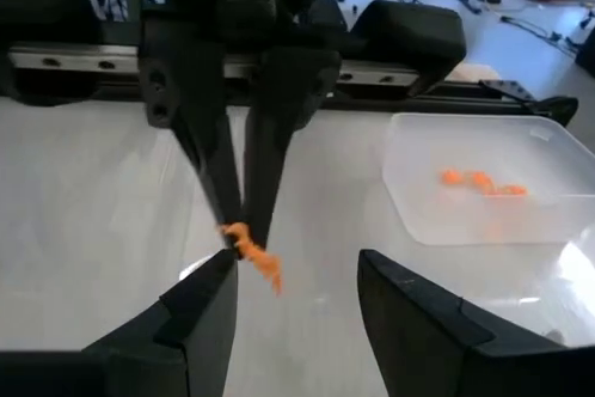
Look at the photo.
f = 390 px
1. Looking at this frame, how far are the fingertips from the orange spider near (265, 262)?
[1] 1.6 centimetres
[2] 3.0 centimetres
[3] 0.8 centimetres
[2] 3.0 centimetres
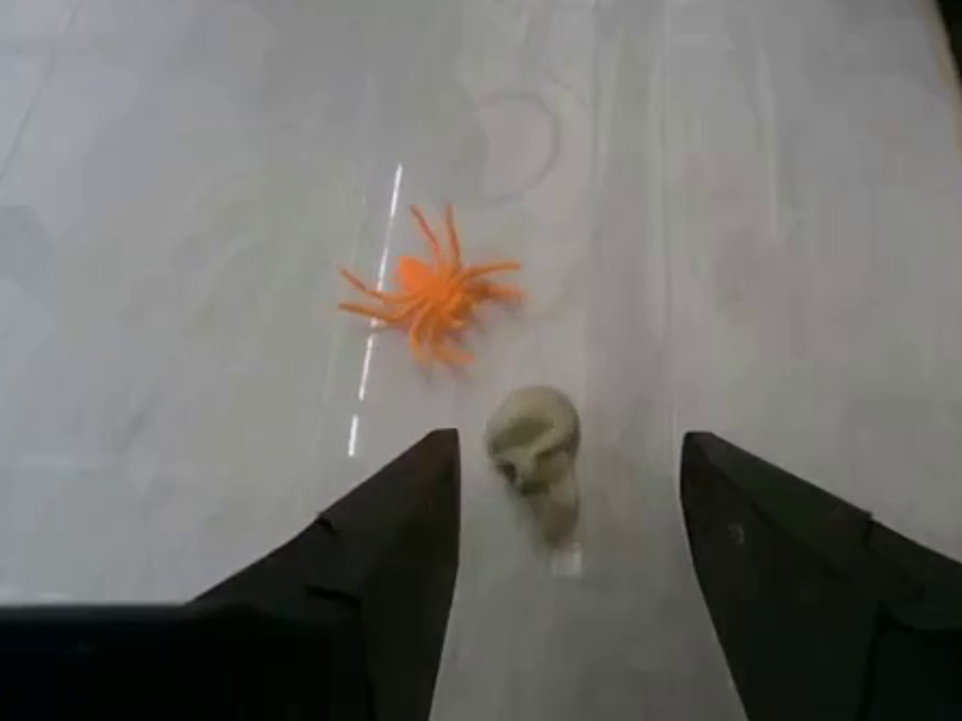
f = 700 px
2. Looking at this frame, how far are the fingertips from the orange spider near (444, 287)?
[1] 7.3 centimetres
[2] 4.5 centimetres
[2] 4.5 centimetres
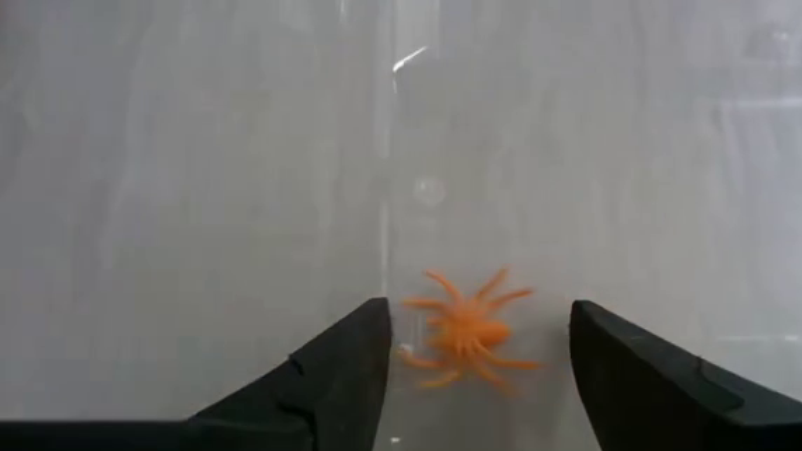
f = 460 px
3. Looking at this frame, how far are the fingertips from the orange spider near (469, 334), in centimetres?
0.5 centimetres
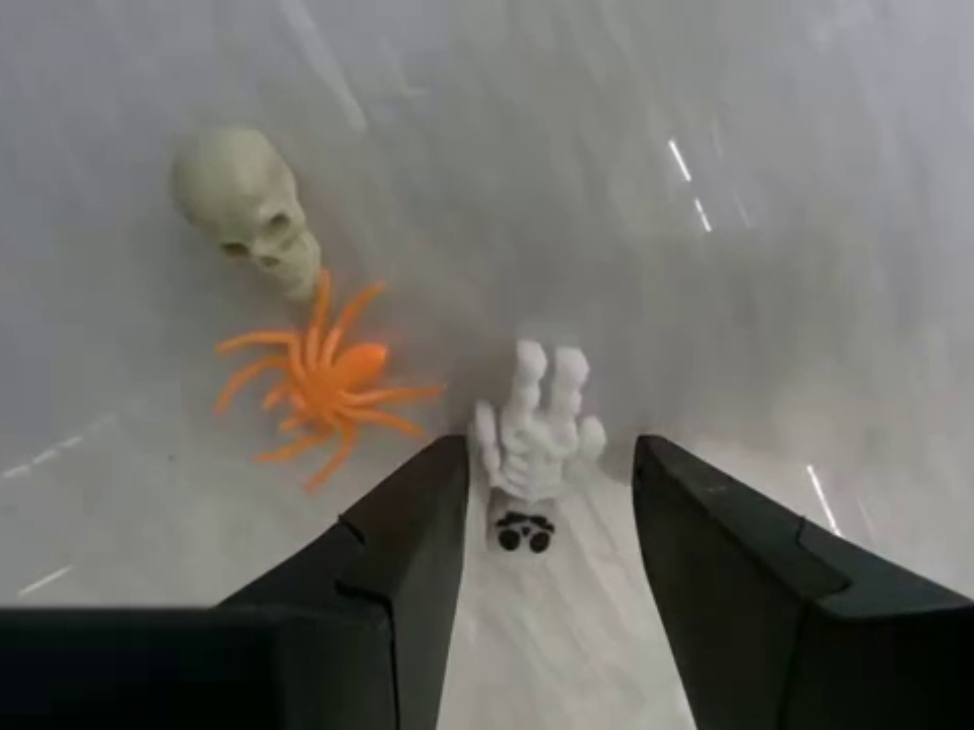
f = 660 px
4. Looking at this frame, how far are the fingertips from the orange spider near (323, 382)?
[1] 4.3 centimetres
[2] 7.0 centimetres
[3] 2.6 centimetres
[1] 4.3 centimetres
